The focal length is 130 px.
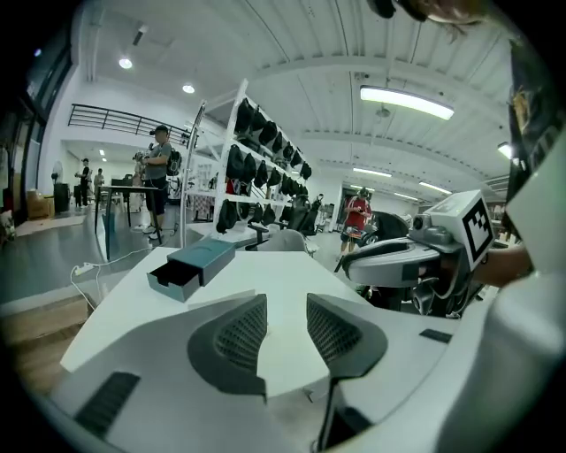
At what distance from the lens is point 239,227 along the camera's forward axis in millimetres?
1515

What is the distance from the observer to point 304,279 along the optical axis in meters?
0.516

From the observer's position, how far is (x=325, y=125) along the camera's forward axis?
249.7 centimetres

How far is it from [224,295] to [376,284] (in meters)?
0.378

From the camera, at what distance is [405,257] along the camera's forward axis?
103mm

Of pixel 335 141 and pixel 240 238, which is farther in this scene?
pixel 335 141

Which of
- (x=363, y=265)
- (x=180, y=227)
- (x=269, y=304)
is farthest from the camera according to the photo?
(x=180, y=227)

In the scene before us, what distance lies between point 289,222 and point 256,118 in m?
0.997

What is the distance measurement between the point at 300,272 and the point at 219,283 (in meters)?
0.330

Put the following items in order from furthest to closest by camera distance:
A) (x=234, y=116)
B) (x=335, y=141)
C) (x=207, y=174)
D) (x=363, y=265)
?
(x=207, y=174)
(x=335, y=141)
(x=234, y=116)
(x=363, y=265)

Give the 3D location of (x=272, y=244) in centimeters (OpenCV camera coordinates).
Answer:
(-12.5, 15.3, 123.7)

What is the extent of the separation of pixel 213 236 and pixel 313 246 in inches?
60.24

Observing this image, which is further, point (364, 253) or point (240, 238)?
point (240, 238)

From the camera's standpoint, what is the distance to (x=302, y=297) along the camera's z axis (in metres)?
0.401

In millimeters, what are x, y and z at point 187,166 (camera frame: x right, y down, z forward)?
(-967, -608, 1074)

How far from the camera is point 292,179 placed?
1.899 m

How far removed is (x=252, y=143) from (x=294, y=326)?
61.06 inches

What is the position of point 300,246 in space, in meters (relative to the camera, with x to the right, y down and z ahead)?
(0.130, 0.167, 1.224)

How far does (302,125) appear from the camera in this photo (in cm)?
267.5

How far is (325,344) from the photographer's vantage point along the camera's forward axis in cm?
7.8

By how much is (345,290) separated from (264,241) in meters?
1.029

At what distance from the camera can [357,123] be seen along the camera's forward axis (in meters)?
2.099

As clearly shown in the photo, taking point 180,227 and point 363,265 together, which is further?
point 180,227
